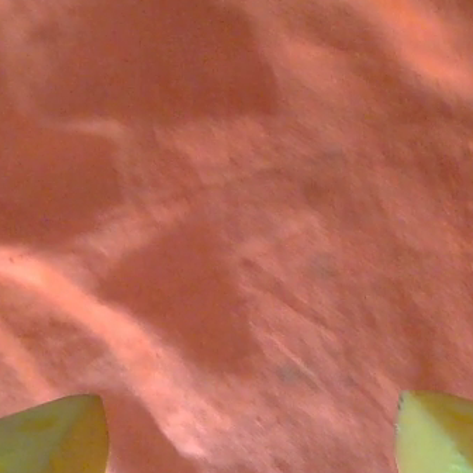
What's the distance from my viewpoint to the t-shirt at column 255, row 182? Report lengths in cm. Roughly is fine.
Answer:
17
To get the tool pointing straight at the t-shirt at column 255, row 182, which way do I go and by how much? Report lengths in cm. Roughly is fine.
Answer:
0 to the right; 1 up
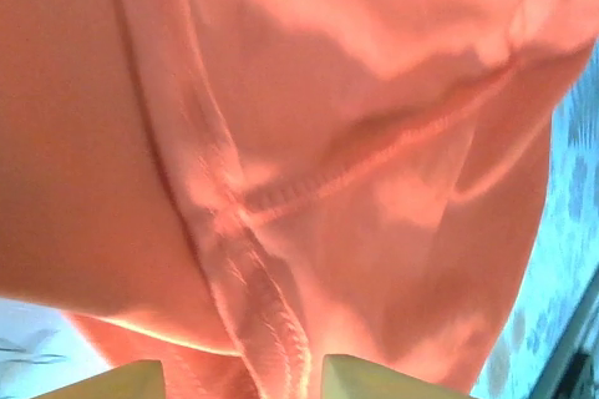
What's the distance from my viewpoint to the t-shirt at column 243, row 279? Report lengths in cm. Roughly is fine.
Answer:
14
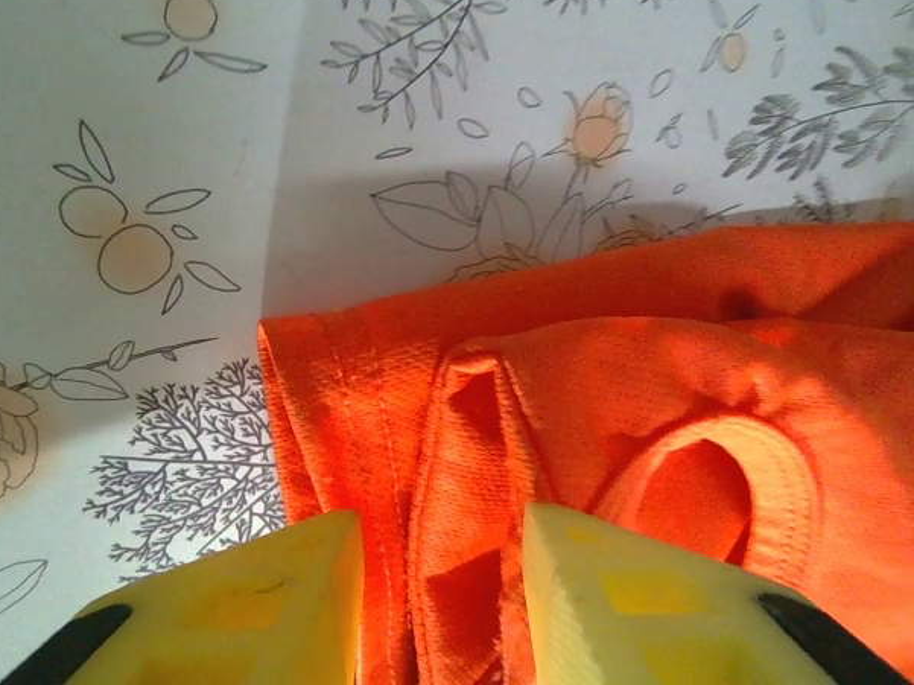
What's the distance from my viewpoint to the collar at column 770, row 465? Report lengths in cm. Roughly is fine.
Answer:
13
